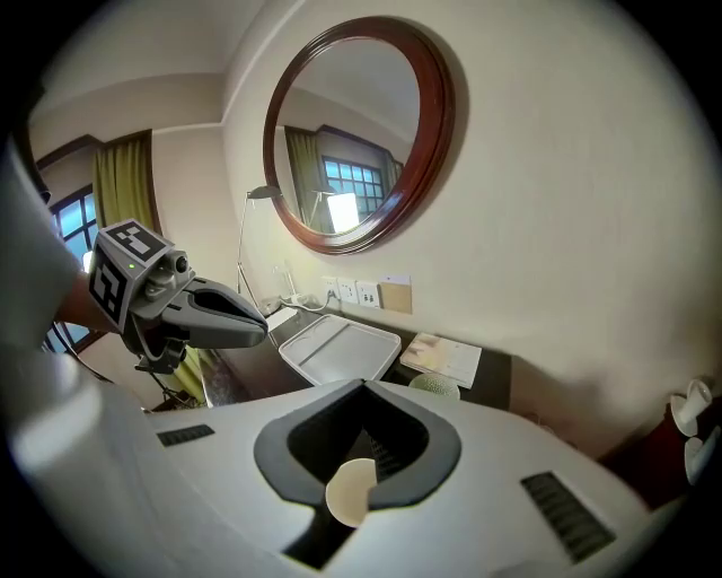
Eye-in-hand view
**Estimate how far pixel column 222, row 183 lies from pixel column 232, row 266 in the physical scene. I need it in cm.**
around 69.5 cm

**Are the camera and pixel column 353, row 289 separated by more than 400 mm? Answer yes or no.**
yes

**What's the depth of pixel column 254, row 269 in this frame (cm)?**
around 130.3 cm

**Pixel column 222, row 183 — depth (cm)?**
around 99.8 cm

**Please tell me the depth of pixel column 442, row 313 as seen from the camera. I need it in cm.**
around 42.8 cm

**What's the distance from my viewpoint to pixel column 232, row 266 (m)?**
around 1.179 m

